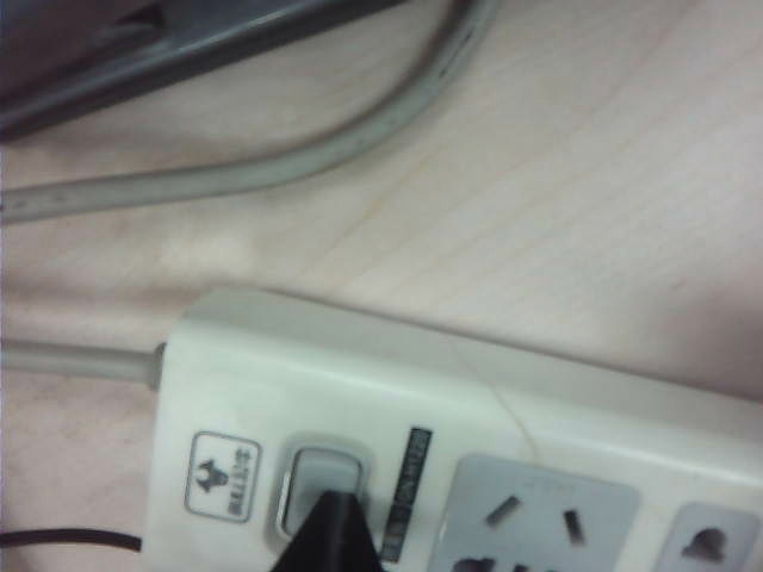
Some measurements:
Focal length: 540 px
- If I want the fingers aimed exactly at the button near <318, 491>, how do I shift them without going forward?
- Aligning the claw with the button near <318, 491> in the gripper's frame takes 0.3 cm to the left and 0.3 cm up.
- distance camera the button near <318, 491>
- The button near <318, 491> appears at a camera distance of 9.4 cm.
